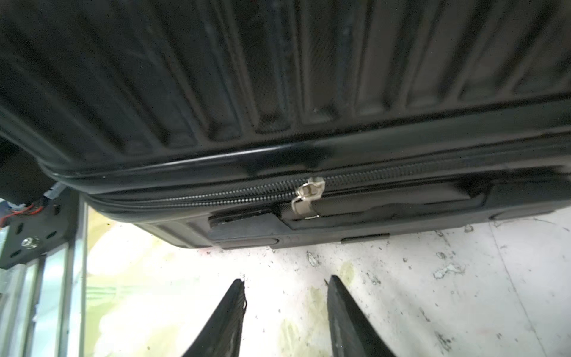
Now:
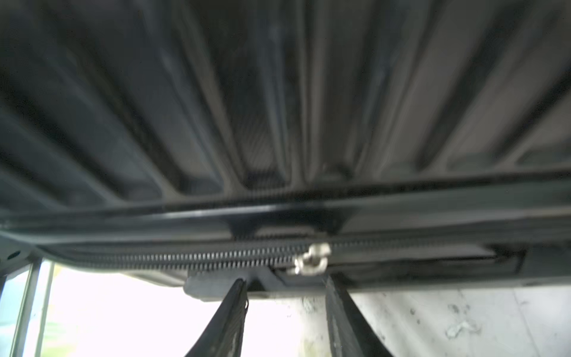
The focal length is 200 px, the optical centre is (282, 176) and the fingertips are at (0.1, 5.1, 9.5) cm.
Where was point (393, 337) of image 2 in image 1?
[388, 281]
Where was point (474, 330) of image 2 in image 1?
[458, 271]
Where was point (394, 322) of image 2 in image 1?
[388, 269]
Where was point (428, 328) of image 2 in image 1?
[418, 272]
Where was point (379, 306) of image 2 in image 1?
[374, 255]
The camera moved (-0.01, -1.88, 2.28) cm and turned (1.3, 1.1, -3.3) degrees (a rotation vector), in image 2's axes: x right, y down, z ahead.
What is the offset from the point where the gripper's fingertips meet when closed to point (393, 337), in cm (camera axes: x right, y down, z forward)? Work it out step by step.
In image 1: (388, 281)
Lens distortion: small
Corrected for the turn = (388, 281) rotated by (-1.3, -1.1, 3.3) degrees = (378, 292)
Disparity in y = 292 - 337 = -45 px
Pixels from centre = 292 - 176 = 116 px
Depth = (focal length * move down - pixels from centre * move ahead) / disparity = (200 * (-1.88) - 116 * 2.28) / (-45) = (-376 - 264.48) / (-45) = -640.48 / (-45) = 14.2 cm
Right of the camera ~ 7.9 cm
Down from the camera ~ 10.7 cm
From the fingertips = (right, down, depth) - fingertips = (7.9, 10.7, 14.2) - (0.1, 5.1, 9.5) = (7.8, 5.6, 4.7) cm
Between the fingers? no
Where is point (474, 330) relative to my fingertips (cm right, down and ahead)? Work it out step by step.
In image 1: (458, 271)
Lens distortion: small
Corrected for the turn = (458, 271) rotated by (-1.3, -1.1, 3.3) degrees = (447, 285)
Disparity in y = 285 - 330 = -45 px
Pixels from centre = 285 - 176 = 109 px
Depth = (focal length * move down - pixels from centre * move ahead) / disparity = (200 * (-1.88) - 109 * 2.28) / (-45) = (-376 - 248.52) / (-45) = -624.52 / (-45) = 13.9 cm
Right of the camera ~ 13.4 cm
Down from the camera ~ 10.1 cm
From the fingertips = (right, down, depth) - fingertips = (13.4, 10.1, 13.9) - (0.1, 5.1, 9.5) = (13.3, 5.0, 4.4) cm
Between the fingers? no
